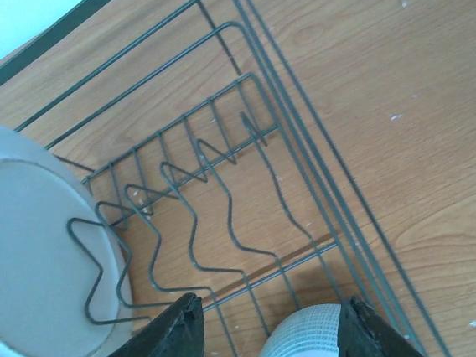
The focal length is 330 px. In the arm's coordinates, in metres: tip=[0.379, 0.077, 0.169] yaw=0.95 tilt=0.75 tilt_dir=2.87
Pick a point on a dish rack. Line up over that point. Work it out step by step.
Dish rack: at (261, 108)
Spot straight below the gripper: (340, 282)
Offset right in the image: about -0.060 m
Offset up in the image: about 0.149 m
Image right, in the arm's axes = (cos(yaw), sin(yaw)) = (cos(0.95), sin(0.95)) = (0.582, 0.813)
Image up, in the arm's axes = (-sin(yaw), cos(yaw)) = (-0.813, 0.582)
Move = offset right * image right + offset up * image up = -0.060 * (0.582, 0.813) + 0.149 * (-0.813, 0.582) = (-0.156, 0.038) m
New position = tip + move = (0.379, 0.077) + (-0.156, 0.038) = (0.223, 0.115) m
Length of the move = sqrt((-0.156)^2 + 0.038^2) = 0.161 m
Lined up already (within 0.02 m)? 0.161 >= 0.02, so no
